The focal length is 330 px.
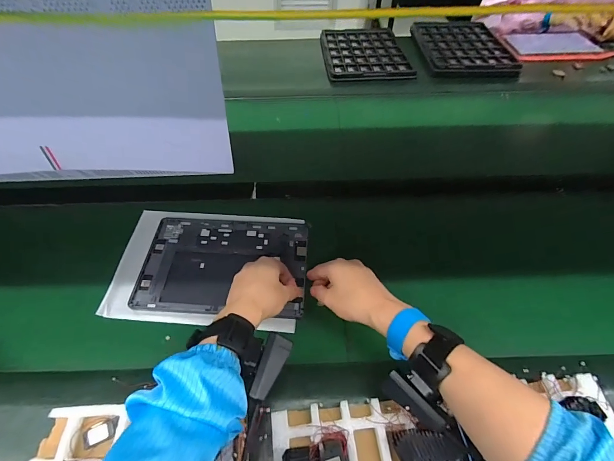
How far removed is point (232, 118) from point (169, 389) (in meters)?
0.616

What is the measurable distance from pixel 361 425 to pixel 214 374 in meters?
0.184

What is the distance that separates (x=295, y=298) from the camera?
1.569 ft

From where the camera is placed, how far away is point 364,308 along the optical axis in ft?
1.227

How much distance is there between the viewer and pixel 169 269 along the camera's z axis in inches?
20.19

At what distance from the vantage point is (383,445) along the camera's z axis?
1.157ft

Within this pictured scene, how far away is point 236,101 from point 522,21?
965 mm

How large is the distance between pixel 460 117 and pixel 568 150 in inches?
25.71

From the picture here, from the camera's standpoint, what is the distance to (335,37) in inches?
40.31

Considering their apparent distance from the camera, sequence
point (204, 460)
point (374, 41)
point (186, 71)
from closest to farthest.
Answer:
point (204, 460), point (186, 71), point (374, 41)

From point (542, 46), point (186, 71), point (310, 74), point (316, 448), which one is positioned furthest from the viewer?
point (542, 46)

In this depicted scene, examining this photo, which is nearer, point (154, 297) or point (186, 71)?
point (186, 71)

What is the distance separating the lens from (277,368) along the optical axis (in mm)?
342

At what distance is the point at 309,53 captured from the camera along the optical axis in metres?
0.939

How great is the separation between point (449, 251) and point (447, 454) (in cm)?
74.0

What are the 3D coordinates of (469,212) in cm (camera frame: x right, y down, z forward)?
(46.1, -5.0, 95.9)

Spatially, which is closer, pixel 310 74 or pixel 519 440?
pixel 519 440

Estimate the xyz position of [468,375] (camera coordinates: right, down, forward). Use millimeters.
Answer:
(145, 130, 302)

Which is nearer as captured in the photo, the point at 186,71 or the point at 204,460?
the point at 204,460

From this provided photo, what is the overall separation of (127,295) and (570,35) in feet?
4.552

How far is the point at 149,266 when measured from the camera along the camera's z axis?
1.683 feet

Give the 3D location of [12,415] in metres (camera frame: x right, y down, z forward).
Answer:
(-0.352, 0.221, 0.386)

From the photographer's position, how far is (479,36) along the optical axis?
3.236 feet
